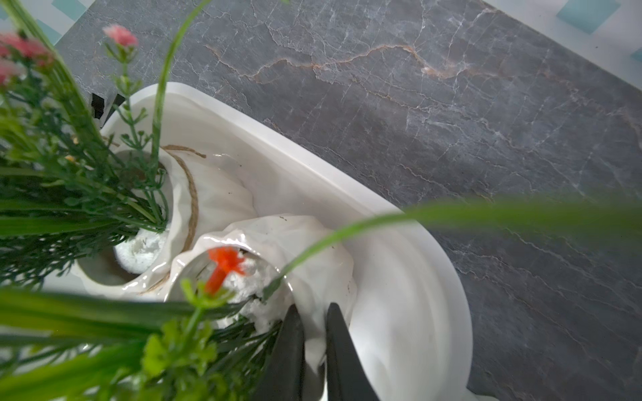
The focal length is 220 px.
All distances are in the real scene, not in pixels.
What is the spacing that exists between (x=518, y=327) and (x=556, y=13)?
0.716 feet

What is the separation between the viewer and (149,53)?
26.8 cm

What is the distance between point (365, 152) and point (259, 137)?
9.2 centimetres

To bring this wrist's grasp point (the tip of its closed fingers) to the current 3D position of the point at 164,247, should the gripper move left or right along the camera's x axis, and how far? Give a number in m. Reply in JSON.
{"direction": "left", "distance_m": 0.080}

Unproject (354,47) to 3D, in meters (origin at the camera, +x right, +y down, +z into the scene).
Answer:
(0.035, -0.126, 0.205)

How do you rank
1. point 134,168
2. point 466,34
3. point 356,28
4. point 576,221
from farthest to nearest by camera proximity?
1. point 356,28
2. point 466,34
3. point 576,221
4. point 134,168

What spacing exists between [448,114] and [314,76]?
118mm

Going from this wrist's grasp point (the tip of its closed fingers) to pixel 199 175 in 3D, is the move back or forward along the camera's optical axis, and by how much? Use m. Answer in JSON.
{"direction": "forward", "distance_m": 0.040}

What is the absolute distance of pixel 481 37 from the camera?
0.18 meters

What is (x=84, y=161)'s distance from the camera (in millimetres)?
98

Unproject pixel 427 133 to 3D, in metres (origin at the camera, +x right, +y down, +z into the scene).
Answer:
(0.087, -0.045, 0.176)

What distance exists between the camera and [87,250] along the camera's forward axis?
118 mm

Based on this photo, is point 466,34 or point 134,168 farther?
point 466,34

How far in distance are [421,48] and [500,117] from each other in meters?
0.08

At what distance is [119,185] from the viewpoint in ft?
0.35

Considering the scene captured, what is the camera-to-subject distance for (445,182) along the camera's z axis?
0.545 feet

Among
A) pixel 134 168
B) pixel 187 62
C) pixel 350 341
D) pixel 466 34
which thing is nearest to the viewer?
pixel 350 341

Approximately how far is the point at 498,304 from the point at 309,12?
279mm

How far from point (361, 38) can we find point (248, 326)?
0.23m

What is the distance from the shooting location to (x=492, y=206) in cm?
15.6

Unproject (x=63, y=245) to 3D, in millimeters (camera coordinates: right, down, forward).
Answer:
(-122, 23, 108)

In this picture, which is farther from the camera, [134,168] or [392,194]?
[392,194]

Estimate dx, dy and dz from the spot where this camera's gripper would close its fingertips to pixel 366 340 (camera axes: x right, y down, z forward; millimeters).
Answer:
(33, 40, 55)

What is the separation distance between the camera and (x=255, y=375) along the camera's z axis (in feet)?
0.27

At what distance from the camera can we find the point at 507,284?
0.480 feet

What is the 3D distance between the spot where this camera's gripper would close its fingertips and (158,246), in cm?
9.9

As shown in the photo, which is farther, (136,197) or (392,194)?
(392,194)
